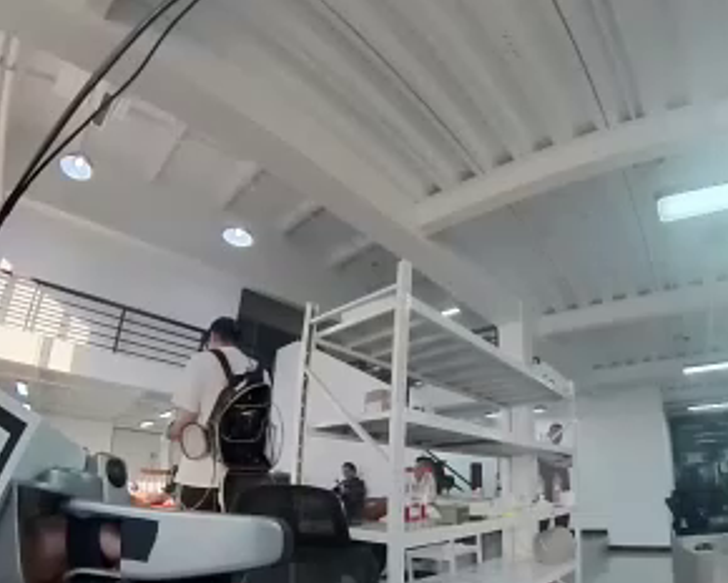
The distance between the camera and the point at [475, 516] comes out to 5 ft.
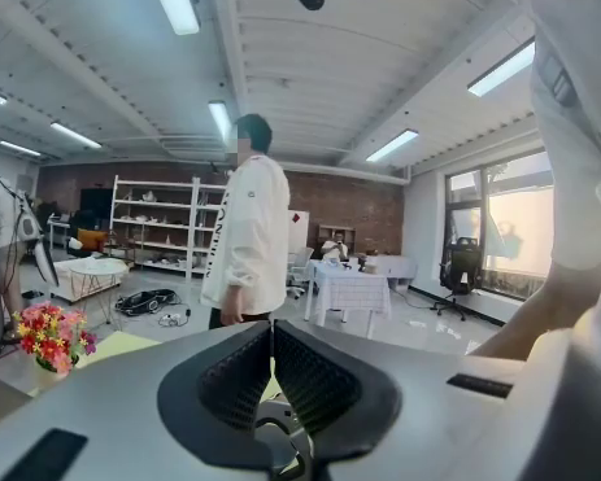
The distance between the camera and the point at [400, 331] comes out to 8 ft.
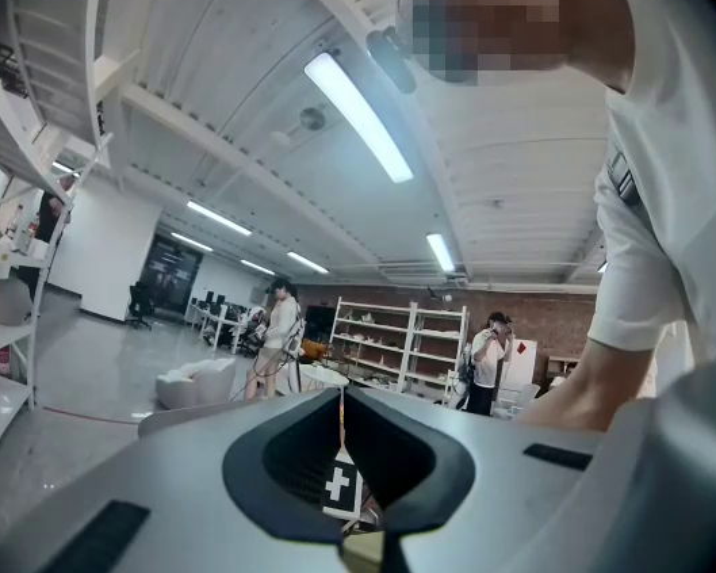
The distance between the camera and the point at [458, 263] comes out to 13 ft.
